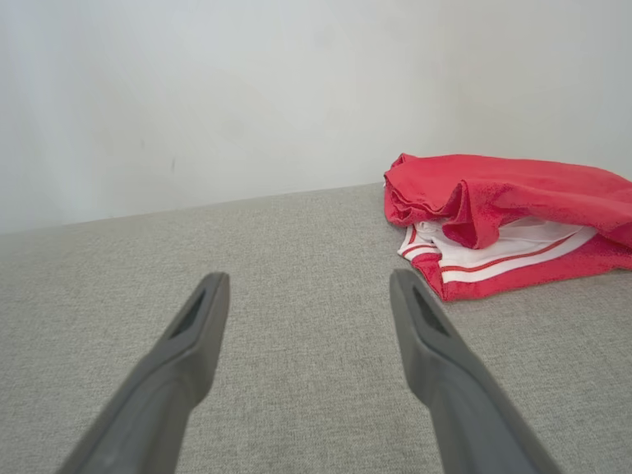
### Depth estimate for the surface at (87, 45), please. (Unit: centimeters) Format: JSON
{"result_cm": 53.5}

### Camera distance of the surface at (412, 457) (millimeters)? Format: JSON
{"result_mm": 172}

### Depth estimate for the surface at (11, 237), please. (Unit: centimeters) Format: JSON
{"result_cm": 41.9}

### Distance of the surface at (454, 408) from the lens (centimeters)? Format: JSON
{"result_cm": 7.1}

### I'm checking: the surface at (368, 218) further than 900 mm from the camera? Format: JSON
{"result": false}

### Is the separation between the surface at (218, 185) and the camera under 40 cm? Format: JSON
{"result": false}

